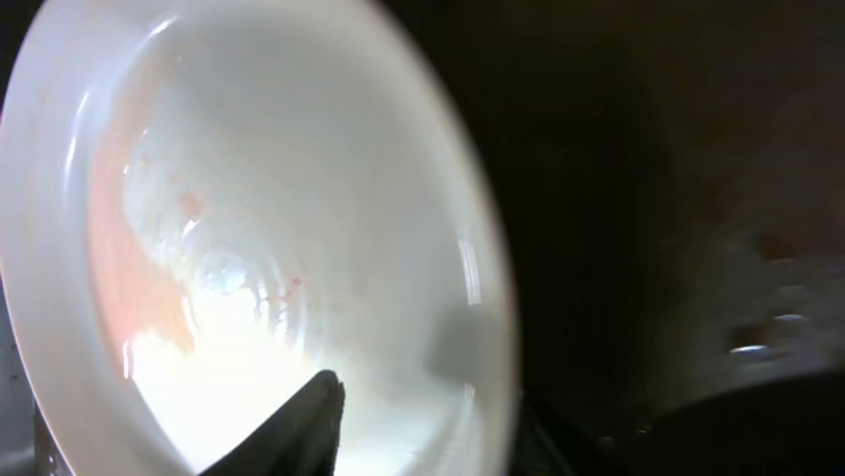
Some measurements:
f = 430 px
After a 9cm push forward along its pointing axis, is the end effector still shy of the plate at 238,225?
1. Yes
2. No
2. No
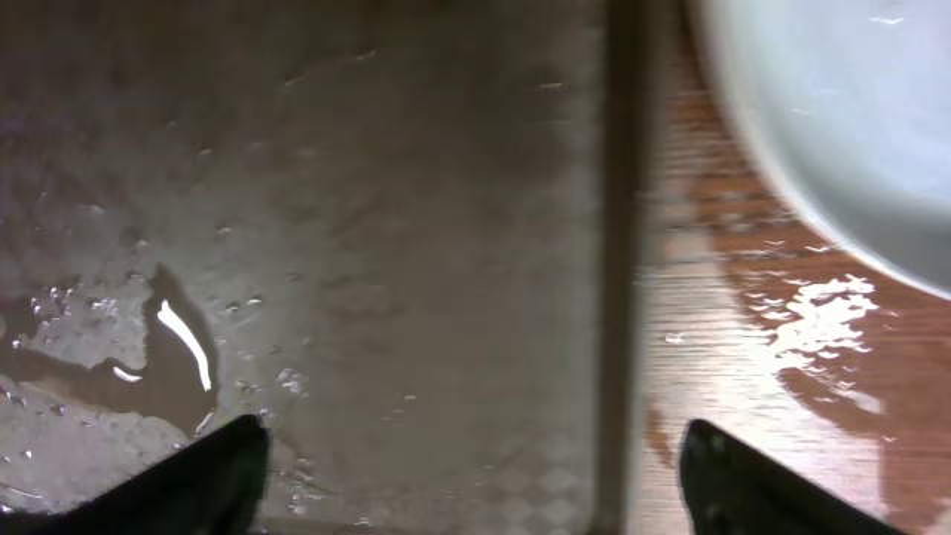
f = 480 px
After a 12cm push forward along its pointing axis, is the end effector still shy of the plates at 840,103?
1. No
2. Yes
1. No
